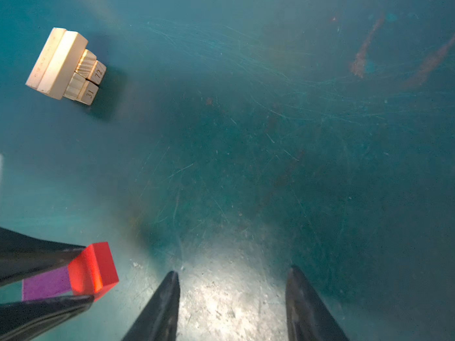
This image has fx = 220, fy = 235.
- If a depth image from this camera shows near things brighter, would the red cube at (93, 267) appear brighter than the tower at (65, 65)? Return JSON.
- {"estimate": "yes"}
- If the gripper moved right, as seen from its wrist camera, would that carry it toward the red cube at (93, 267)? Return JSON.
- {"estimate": "no"}
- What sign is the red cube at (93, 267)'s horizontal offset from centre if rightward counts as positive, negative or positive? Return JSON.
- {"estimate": "negative"}
